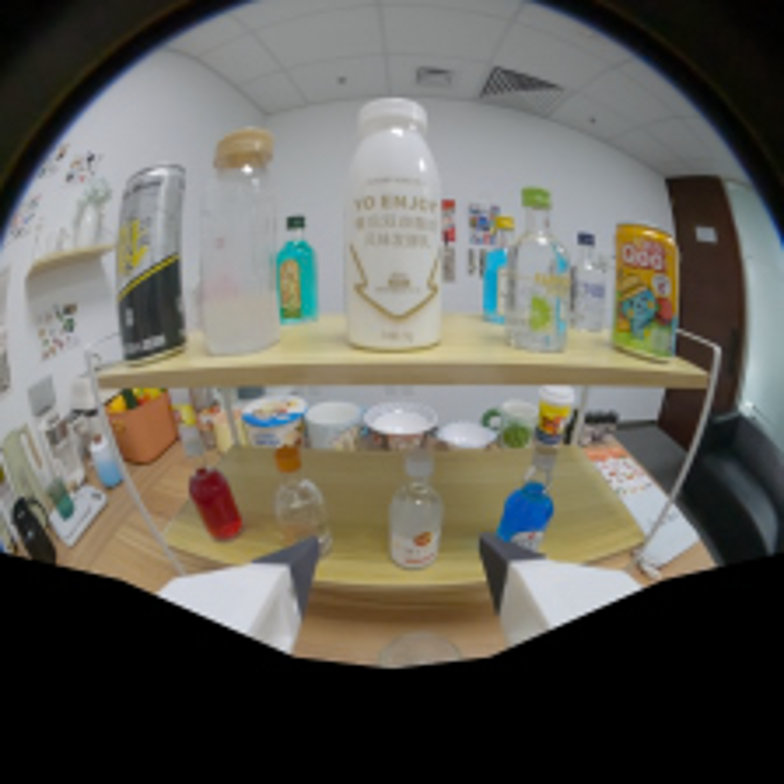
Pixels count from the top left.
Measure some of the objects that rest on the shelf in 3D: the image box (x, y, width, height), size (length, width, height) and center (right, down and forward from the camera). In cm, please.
- clear glass bottle: [388, 448, 56, 122], [3.6, 2.2, 9.8], [1.6, 9.1, 19.9] cm
- blue liquid bottle: [497, 466, 56, 87], [4.1, 2.1, 7.4], [10.0, 10.2, 20.0] cm
- clear glass bottle: [273, 448, 59, 108], [3.6, 2.3, 9.7], [-6.6, 9.1, 20.4] cm

